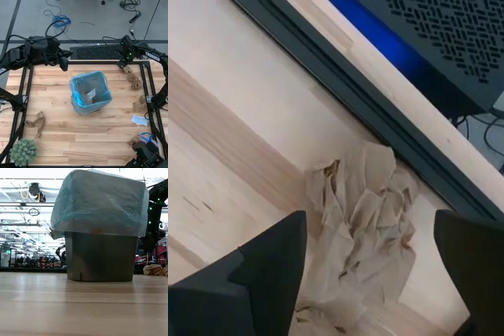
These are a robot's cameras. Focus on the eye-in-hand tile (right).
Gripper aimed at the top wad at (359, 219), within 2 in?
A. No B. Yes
B.

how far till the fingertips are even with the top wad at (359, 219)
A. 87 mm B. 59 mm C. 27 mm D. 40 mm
B.

